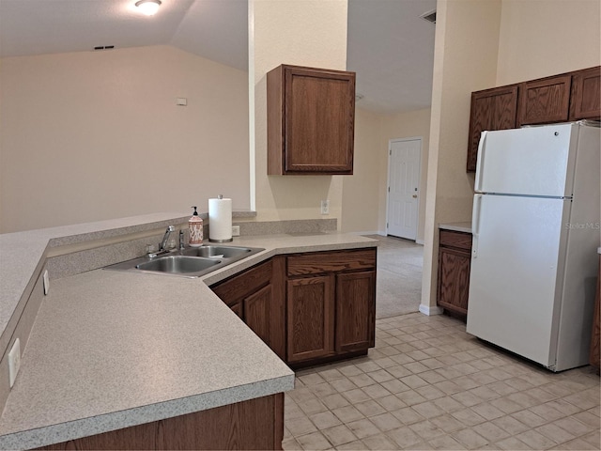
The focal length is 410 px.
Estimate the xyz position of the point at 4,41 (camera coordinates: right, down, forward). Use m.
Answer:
(-2.87, -1.78, 4.00)

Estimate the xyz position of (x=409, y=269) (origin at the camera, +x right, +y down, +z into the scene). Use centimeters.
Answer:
(151, 60, 571)

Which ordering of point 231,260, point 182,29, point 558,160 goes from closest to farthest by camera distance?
point 231,260
point 558,160
point 182,29

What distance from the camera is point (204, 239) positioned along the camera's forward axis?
9.27ft

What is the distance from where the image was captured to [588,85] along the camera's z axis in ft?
9.64

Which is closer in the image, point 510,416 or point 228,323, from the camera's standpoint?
point 228,323

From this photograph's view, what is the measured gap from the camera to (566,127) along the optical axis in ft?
8.43

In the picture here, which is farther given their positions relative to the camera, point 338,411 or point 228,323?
point 338,411

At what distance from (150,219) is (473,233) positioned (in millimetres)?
2369

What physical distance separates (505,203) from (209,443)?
2.69 metres

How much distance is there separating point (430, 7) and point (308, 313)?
124 inches

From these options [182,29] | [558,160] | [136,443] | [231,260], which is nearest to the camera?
[136,443]

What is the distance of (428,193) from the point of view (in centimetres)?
386

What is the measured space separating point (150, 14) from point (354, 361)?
361 cm

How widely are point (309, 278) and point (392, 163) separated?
5.98 m

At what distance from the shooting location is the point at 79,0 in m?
3.21

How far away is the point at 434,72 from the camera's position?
3.75 meters

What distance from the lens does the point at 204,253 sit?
2.54 m

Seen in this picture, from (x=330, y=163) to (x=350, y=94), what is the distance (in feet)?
1.67

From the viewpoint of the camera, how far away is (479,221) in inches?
125

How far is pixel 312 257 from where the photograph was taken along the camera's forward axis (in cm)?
265

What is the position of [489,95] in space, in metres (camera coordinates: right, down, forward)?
(1.66, -1.14, 3.62)

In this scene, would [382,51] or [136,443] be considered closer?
[136,443]
